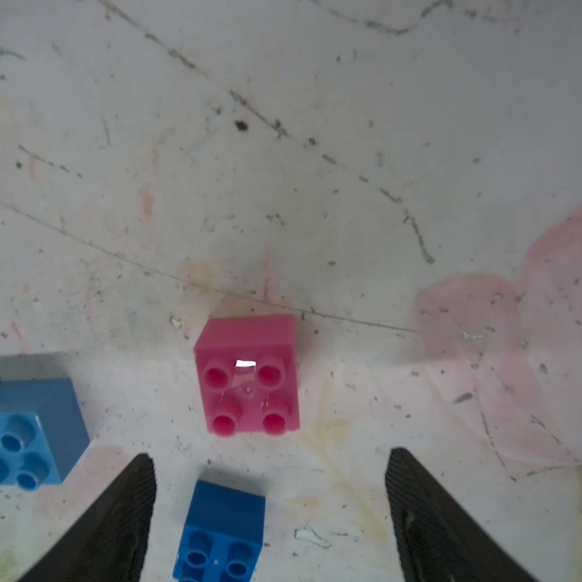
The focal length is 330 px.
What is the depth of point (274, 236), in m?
0.109
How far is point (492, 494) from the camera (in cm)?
13.7
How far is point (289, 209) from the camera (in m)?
0.106
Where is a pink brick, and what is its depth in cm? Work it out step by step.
Pixel: (248, 396)
Edges: (199, 379), (296, 374)
Apparent size = √((296 − 199)² + (379 − 374)²) = 97 px
Real size ≈ 3.0 cm
Distance = focal length × real size ÷ apparent size = 330 × 3.0 ÷ 97 = 10.2 cm
